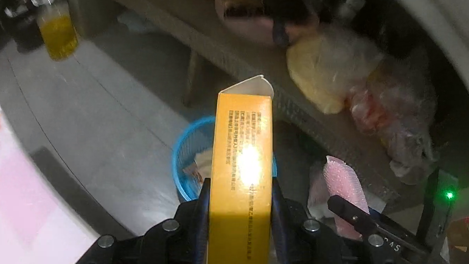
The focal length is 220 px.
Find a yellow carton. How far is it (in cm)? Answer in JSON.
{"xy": [241, 162], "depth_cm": 10.4}
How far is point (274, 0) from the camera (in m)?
0.393
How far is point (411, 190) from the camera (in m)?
0.411
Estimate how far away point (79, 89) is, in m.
0.643
